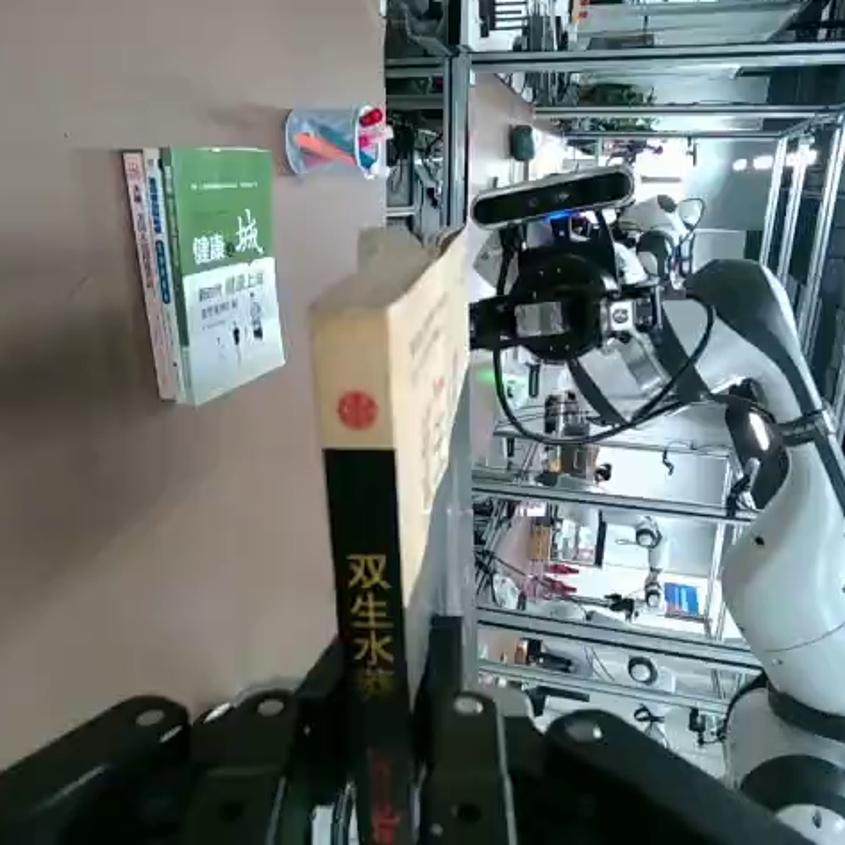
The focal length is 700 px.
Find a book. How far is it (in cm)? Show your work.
Location: (133, 158)
Edges: (131, 153), (169, 398)
Size in the image = √((169 − 131)² + (398 − 153)²) = 248 px
Actual size ≈ 22.5 cm
Depth = focal length × actual size ÷ size in the image = 700 × 22.5 ÷ 248 = 63.5 cm
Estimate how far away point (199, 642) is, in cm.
79.2
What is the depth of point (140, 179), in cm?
60.6
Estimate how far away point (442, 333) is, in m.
0.146
